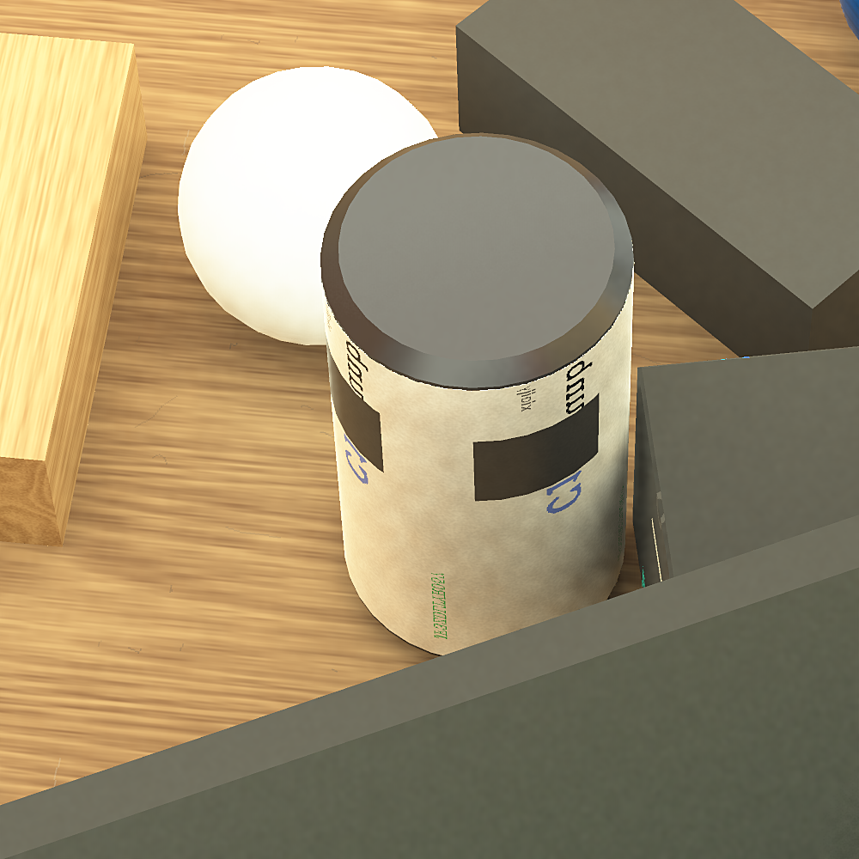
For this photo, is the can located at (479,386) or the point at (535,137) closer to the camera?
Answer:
The can located at (479,386), I think.
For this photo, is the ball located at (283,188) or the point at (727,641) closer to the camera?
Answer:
The point at (727,641), I think.
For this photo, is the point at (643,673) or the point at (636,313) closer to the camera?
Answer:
The point at (643,673), I think.
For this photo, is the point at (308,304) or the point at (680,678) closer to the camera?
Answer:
The point at (680,678), I think.
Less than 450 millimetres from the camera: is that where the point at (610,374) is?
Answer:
no
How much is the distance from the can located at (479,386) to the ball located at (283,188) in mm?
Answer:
The distance is about 118 millimetres.
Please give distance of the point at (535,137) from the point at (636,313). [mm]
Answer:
Looks like 50 millimetres.
